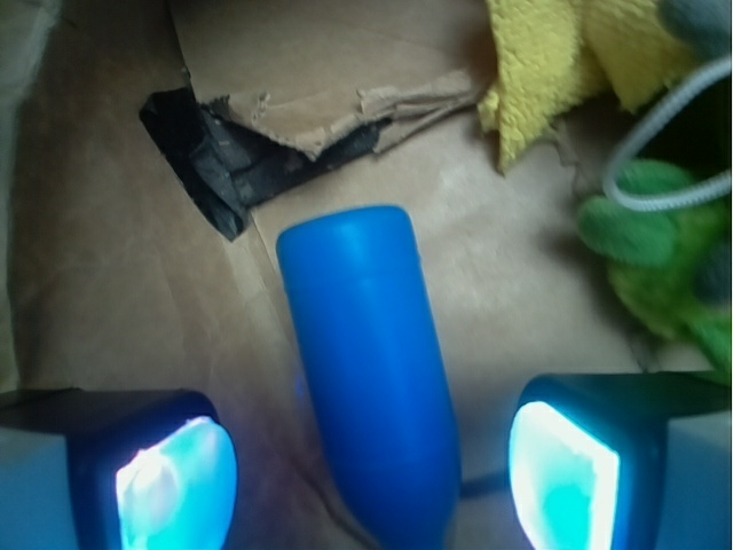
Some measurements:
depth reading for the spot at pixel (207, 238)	11.3 cm.
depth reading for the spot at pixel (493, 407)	10.6 cm.
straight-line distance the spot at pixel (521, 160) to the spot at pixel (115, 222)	10.9 cm.
